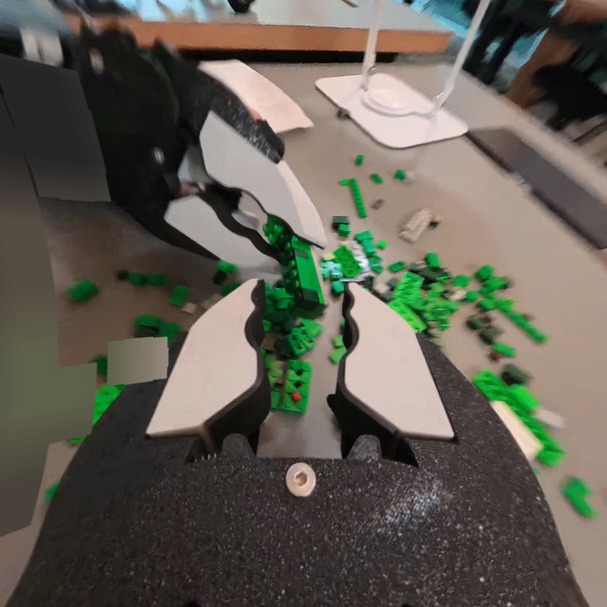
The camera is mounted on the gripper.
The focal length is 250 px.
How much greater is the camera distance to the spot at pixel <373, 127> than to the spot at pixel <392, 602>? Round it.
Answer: 33 centimeters
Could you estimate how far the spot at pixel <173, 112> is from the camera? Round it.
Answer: 12 centimeters
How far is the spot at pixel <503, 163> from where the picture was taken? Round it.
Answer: 36 centimeters
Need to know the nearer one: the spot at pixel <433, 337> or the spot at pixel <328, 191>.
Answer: the spot at pixel <433, 337>
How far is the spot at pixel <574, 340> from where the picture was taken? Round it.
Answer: 22 centimeters
